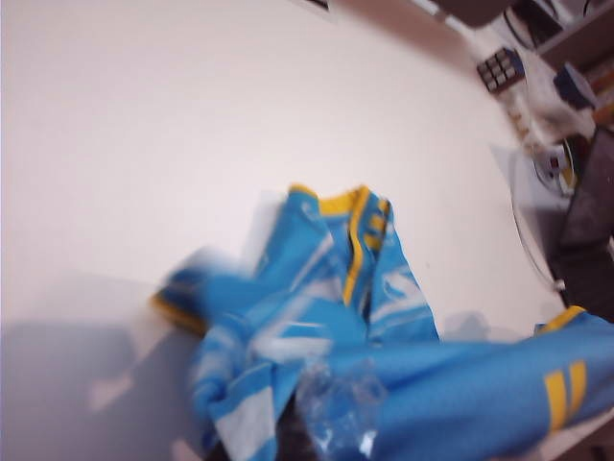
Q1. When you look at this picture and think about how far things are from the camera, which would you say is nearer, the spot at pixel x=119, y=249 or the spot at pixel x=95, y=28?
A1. the spot at pixel x=119, y=249

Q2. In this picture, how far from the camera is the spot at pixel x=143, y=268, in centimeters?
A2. 28.6 centimeters

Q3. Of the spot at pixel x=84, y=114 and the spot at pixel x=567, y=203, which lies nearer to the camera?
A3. the spot at pixel x=84, y=114

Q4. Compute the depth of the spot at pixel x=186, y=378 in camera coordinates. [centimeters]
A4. 27.8 centimeters

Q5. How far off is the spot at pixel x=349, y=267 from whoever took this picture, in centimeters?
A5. 38.8 centimeters

